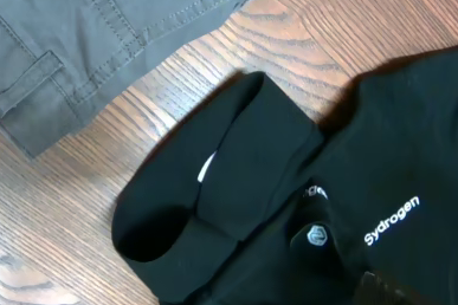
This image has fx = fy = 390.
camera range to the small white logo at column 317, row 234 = 12.2 inches
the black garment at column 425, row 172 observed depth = 13.5 inches
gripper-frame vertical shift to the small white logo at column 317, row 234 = down: 5.0 inches
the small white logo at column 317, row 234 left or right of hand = right
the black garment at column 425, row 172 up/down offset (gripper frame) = down: 3.8 inches
